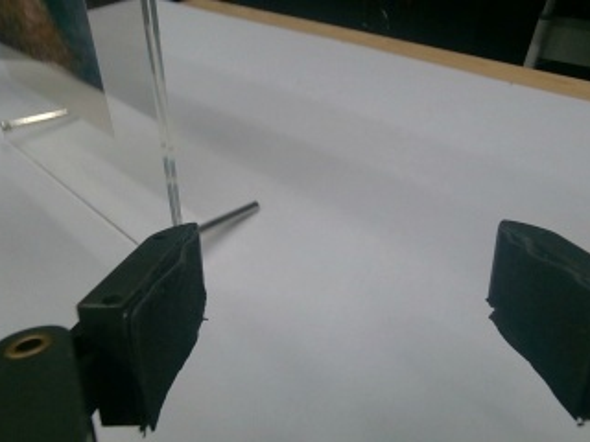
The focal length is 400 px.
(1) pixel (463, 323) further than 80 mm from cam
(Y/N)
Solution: Y
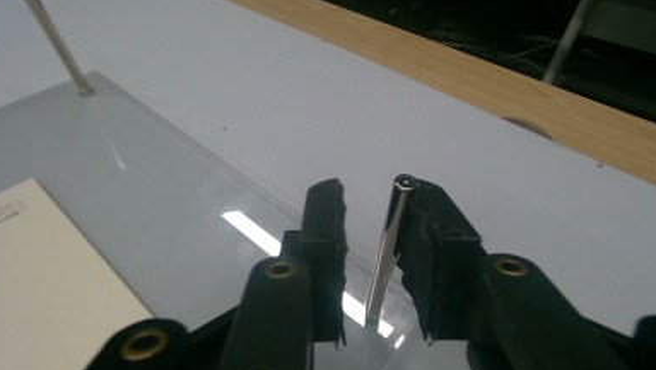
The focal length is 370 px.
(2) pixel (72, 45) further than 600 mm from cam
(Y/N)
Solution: N
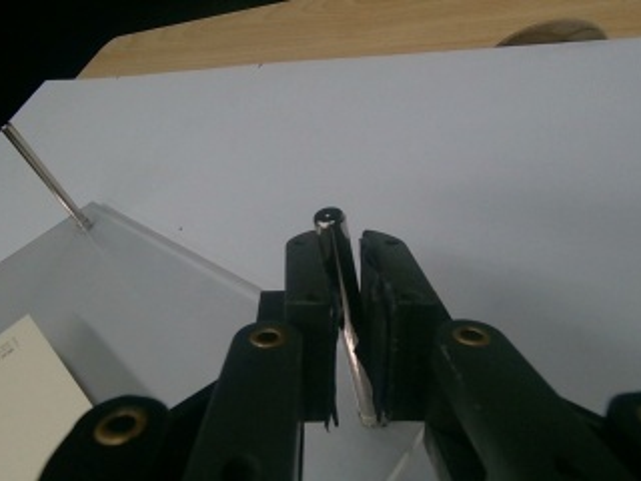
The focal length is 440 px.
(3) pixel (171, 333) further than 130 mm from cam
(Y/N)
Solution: Y
